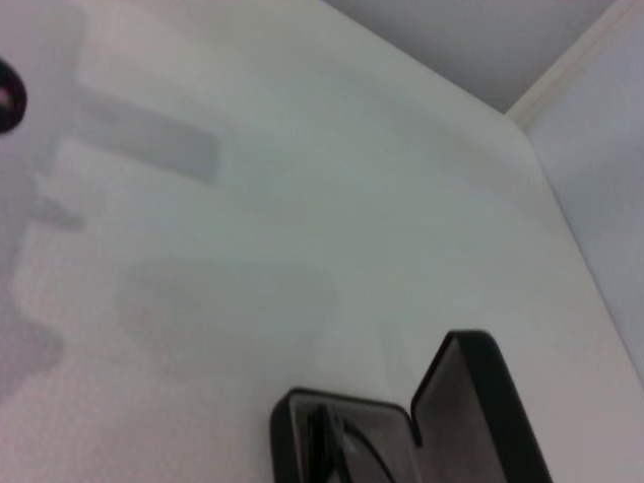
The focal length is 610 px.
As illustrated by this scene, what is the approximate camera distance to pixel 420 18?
2.223 ft

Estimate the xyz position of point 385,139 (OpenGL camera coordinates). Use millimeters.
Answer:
(54, 87, -522)

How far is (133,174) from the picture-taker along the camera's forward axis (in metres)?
0.322

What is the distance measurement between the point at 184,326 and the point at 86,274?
47mm

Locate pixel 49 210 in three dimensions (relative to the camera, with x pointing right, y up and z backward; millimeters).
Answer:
(-121, 14, -276)

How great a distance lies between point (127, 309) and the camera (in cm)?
26.7

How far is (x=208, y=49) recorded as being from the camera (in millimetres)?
446

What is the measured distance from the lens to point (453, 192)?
535 millimetres

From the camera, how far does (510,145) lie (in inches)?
27.50

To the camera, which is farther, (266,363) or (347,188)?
(347,188)

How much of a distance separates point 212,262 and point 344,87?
0.911 feet

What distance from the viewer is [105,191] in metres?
0.303

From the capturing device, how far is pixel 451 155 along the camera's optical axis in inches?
22.93

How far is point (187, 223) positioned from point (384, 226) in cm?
15.9

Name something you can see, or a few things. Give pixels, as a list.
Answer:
- case (484, 398)
- glasses (338, 450)

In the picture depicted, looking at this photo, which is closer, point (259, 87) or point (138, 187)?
point (138, 187)

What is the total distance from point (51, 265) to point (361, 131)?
11.90 inches

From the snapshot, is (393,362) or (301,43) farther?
(301,43)
